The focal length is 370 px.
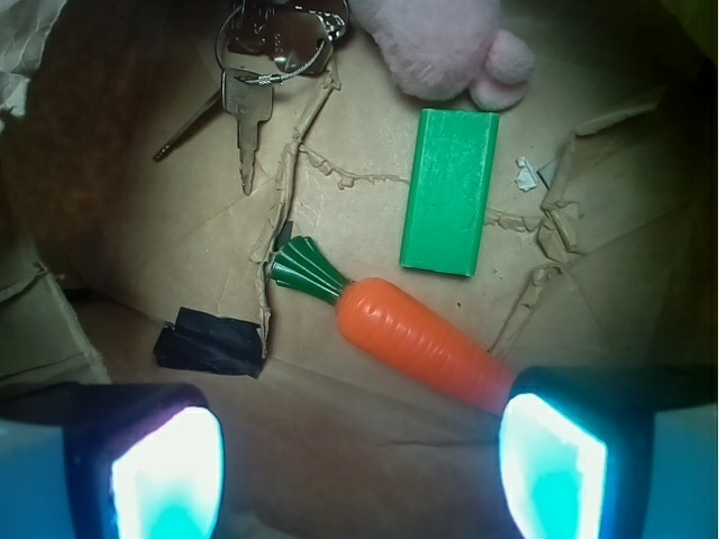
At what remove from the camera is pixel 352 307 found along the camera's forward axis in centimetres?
14.3

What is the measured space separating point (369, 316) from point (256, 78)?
4.47 inches

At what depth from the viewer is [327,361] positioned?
0.166 metres

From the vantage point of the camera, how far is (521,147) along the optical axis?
14.3 centimetres

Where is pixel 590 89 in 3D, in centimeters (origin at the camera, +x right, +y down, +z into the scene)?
(9.6, -7.2, 13.4)

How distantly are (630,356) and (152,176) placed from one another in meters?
0.224

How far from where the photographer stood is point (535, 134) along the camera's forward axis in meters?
0.141

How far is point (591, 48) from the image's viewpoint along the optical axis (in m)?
0.131

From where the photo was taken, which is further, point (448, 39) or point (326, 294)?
point (326, 294)

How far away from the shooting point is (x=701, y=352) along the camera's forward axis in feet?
0.416

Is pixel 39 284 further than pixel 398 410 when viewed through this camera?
No

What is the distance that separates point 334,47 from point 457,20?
60mm

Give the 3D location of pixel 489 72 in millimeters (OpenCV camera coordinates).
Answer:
(53, -72, 128)

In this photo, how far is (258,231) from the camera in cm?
16.7

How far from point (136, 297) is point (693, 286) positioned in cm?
24.2

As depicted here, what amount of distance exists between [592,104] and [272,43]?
0.443 feet

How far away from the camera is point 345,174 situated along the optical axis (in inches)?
6.26

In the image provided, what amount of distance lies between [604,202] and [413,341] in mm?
90

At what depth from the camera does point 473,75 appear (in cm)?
12.9

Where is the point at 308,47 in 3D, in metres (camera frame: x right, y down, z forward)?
(-0.014, -0.098, 0.156)

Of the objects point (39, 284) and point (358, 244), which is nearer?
point (39, 284)
